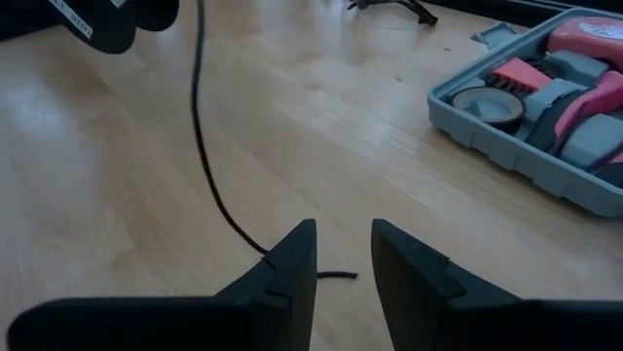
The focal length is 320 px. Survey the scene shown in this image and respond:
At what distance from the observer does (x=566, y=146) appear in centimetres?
17.0

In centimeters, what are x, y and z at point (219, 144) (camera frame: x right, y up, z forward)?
(-6.6, 2.2, 22.3)

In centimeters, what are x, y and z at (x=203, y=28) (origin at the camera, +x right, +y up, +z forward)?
(-12.6, 17.0, 36.3)

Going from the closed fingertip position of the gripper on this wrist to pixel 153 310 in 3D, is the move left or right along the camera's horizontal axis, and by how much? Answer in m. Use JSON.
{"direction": "left", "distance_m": 0.028}

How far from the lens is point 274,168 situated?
0.663ft

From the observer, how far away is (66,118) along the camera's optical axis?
265 mm

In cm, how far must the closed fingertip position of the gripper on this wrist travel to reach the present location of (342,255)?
5.1

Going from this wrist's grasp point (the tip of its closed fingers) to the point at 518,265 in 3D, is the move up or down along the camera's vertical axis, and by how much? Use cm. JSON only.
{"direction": "down", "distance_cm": 2.2}

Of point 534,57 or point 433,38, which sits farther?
point 433,38

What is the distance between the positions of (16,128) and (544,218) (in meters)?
0.382

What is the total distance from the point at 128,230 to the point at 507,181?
8.49 inches

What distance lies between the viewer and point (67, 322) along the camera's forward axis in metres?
0.035

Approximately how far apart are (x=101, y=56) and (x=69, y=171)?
19.1 cm

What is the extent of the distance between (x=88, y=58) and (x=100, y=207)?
24.5 cm

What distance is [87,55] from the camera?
1.148 ft

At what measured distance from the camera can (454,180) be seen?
0.182 meters

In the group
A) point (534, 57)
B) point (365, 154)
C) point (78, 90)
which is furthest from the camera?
point (78, 90)

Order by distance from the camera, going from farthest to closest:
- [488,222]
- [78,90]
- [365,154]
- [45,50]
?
1. [45,50]
2. [78,90]
3. [365,154]
4. [488,222]

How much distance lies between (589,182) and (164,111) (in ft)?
0.916

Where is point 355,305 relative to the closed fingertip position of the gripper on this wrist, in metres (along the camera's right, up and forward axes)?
(0.008, -0.038, 0.029)

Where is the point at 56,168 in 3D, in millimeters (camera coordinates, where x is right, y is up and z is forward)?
(-180, 6, 220)

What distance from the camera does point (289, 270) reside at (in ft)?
0.224

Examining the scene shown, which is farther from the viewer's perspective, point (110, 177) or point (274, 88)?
point (274, 88)

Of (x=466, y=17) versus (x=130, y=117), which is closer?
(x=130, y=117)

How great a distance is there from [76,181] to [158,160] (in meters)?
0.054

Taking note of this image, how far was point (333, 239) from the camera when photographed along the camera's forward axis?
0.162m

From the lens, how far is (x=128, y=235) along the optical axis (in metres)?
0.175
